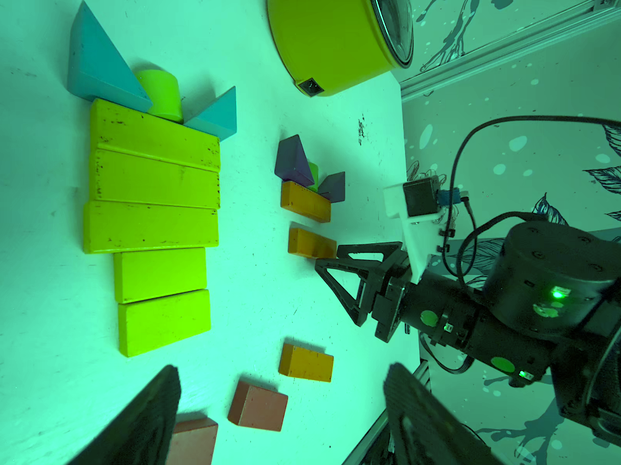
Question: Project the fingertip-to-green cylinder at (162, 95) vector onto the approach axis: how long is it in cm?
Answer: Approximately 14.8 cm

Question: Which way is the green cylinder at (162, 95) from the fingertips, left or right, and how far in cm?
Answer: 8.6 cm left

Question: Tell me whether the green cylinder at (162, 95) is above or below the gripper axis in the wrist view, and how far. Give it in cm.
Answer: 8.3 cm up

